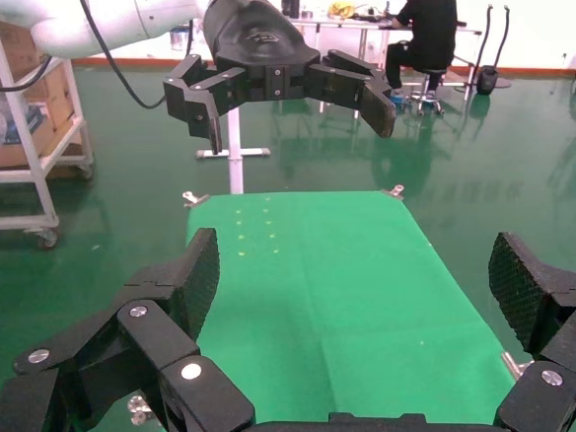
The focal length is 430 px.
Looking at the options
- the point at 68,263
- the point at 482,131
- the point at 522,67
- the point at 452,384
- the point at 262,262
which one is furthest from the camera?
the point at 522,67

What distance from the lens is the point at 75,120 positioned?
11.480 ft

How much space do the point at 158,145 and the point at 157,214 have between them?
1.213 m

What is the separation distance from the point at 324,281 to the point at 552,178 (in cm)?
347.9

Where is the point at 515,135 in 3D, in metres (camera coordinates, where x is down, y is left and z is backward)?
(-0.862, -2.433, -4.379)

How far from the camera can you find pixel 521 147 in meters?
4.139

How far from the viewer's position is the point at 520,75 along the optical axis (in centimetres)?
610.0

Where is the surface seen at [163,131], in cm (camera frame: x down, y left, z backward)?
(-83.1, 121.6, -438.1)

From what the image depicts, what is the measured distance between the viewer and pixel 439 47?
455.9 cm

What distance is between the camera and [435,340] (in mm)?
879

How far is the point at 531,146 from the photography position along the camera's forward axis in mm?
4164

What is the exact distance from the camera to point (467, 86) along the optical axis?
5.671 metres

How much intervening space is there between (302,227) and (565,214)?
284.2 centimetres

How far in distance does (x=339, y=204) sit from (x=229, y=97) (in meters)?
1.064

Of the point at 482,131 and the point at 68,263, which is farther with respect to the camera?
the point at 482,131

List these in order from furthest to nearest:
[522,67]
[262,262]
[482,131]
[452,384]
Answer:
[522,67]
[482,131]
[262,262]
[452,384]

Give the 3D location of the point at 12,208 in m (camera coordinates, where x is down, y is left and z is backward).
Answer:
(-0.050, 1.861, -3.099)

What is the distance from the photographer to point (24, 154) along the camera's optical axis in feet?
8.626

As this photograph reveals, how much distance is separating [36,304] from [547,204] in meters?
3.587

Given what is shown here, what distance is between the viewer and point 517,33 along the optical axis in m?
5.784

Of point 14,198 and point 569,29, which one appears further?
point 569,29

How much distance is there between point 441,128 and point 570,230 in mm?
1927

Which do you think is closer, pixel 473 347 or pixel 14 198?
pixel 473 347
